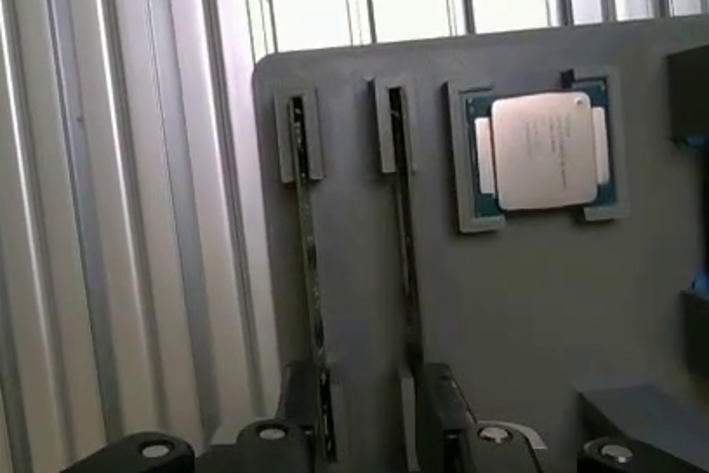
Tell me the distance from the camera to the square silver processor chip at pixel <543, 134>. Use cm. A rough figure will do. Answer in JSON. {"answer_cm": 25}
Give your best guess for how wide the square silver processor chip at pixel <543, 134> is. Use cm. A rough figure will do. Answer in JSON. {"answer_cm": 4}
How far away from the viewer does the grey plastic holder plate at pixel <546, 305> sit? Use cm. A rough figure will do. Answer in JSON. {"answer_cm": 27}
